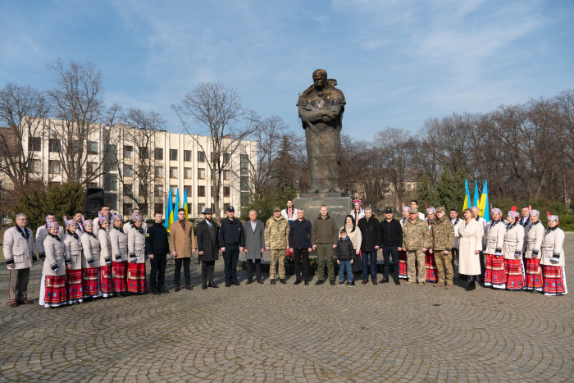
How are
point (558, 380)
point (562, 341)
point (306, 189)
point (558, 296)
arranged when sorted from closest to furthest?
1. point (558, 380)
2. point (562, 341)
3. point (558, 296)
4. point (306, 189)

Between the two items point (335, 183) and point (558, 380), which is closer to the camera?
point (558, 380)

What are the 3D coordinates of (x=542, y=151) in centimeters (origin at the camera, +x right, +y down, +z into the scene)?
(2585, -407, 3916)

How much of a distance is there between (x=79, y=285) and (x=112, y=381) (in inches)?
157

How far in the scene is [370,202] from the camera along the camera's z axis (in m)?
46.5

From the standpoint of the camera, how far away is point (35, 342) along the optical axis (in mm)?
4895

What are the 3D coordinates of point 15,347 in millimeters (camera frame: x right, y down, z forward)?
(-3310, 1903, 4727)

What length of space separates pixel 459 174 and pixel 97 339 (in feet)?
111

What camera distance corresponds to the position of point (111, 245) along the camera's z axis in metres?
7.64

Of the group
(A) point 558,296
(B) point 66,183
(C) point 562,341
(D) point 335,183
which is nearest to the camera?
(C) point 562,341

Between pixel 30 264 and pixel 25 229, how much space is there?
697 mm

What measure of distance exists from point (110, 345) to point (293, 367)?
7.66 ft

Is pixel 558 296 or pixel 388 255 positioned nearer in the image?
pixel 558 296

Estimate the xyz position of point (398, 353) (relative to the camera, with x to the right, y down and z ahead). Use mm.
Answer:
(1240, 1813, 4320)

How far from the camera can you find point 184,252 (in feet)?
27.3

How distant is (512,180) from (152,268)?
141 ft

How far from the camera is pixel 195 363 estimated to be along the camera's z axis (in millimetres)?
4098

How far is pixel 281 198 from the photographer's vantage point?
1998cm

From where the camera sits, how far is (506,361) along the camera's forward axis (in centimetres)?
407

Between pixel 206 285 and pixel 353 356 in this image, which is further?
pixel 206 285

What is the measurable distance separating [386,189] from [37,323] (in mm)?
47433

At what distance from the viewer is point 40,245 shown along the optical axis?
7570 millimetres

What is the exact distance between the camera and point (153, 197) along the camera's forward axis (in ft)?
171
